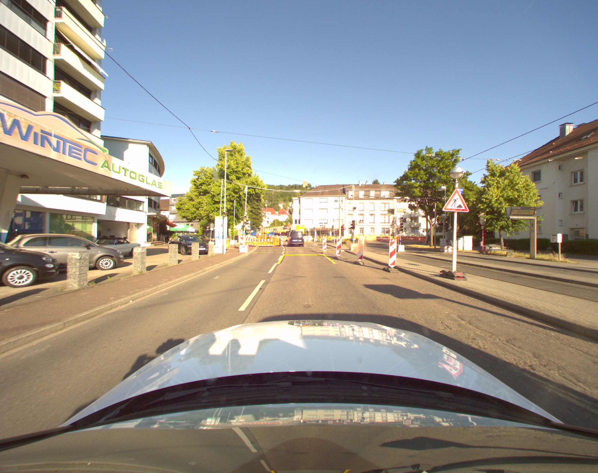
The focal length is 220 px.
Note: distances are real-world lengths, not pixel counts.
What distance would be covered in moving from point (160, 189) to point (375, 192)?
57801 mm

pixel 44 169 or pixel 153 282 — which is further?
pixel 44 169

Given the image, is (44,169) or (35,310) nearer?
(35,310)

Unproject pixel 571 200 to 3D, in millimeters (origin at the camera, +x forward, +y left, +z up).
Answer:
(23074, -27636, 3530)

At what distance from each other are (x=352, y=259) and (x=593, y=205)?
25481 millimetres

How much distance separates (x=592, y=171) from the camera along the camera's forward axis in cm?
2087

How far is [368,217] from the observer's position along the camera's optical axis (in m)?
61.6

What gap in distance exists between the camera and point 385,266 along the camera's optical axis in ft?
34.8

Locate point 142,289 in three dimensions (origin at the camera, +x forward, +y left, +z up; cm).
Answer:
(625, 449, -150)

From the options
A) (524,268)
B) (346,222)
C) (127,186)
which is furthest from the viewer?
(346,222)

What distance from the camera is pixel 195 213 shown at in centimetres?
4788

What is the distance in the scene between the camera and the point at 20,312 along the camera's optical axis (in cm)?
435

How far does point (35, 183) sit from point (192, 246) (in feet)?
25.9

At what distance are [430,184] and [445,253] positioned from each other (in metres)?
7.89

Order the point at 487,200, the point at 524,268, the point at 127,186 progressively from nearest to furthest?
the point at 524,268 < the point at 127,186 < the point at 487,200

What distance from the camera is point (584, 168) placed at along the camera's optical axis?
72.1ft

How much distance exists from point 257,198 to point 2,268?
2768 centimetres

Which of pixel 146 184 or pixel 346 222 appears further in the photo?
pixel 346 222

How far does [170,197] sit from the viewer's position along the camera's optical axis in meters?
12.5

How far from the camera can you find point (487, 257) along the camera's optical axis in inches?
608

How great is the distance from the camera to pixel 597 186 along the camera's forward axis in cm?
2060

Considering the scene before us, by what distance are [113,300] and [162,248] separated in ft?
68.2

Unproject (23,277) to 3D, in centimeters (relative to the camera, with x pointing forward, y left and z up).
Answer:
(622, 779, -116)
